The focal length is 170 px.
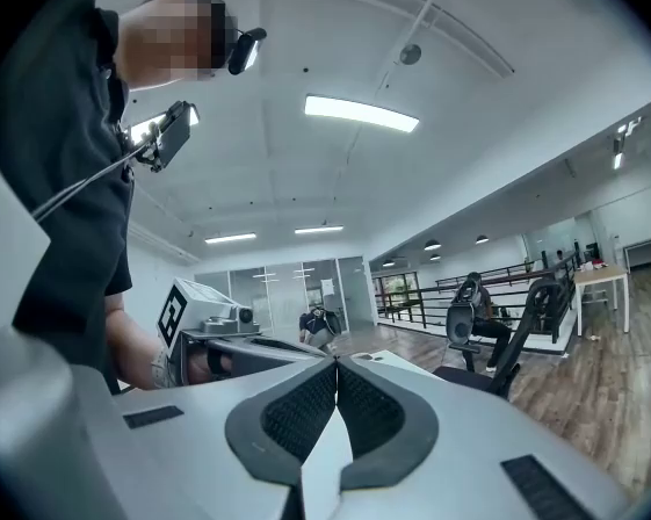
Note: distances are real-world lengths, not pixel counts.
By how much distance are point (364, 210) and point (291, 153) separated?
2.934m

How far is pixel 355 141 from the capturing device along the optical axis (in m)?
2.704

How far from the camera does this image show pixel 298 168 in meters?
3.258

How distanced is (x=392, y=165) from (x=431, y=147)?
89.6 cm

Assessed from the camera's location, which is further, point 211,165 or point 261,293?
point 261,293

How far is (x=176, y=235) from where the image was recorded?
379.3cm

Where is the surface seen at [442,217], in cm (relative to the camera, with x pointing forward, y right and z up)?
(269.8, 207.7, 78.5)

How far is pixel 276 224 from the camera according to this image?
5143 millimetres

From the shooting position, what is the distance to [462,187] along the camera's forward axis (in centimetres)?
220.1

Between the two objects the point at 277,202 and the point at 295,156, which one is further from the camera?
the point at 277,202

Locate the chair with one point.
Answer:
(523, 332)

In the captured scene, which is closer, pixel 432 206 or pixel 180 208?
pixel 432 206

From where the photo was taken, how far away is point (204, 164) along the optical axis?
2.607 meters

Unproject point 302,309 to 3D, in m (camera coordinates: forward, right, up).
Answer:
(4.824, -0.670, -1.400)

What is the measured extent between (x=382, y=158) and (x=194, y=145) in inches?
132.93

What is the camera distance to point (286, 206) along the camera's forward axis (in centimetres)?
442.8

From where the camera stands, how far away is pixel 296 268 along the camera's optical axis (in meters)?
5.060

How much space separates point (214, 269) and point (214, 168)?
9.666 ft
